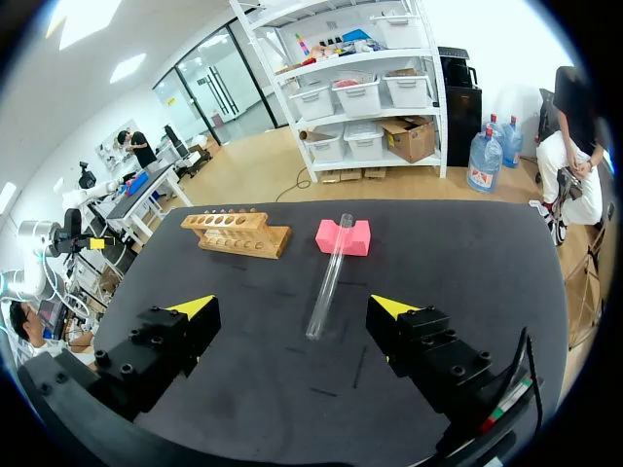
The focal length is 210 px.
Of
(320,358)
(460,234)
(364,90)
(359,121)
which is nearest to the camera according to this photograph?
(320,358)

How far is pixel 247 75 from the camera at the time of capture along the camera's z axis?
2780mm

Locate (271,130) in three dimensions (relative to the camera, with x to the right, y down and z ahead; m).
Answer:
(-0.516, -1.767, 3.482)

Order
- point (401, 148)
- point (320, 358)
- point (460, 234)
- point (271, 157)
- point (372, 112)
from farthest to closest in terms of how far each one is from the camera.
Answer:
1. point (271, 157)
2. point (401, 148)
3. point (372, 112)
4. point (460, 234)
5. point (320, 358)

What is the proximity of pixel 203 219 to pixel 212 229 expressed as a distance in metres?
0.056

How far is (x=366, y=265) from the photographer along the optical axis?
0.300 metres

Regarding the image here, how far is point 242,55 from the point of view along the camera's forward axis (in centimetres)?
241.4

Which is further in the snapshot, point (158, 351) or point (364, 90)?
point (364, 90)

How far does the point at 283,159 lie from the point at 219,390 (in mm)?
2469

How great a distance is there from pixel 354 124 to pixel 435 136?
0.672 meters

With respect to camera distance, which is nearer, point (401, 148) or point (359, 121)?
point (401, 148)

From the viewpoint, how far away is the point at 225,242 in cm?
43.5

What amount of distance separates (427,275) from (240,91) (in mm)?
4059

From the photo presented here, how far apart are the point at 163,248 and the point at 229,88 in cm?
379.1

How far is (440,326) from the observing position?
0.061 metres

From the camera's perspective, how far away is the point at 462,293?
8.12 inches

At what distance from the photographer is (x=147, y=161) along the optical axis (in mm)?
2682

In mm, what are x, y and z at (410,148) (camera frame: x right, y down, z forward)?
(781, -552, 1222)

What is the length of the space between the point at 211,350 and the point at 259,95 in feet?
12.473

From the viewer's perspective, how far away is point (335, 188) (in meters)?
1.691

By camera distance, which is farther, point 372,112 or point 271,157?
point 271,157

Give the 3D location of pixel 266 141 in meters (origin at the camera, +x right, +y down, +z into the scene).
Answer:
(-0.538, -1.395, 3.143)

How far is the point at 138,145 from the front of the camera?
2.366 meters
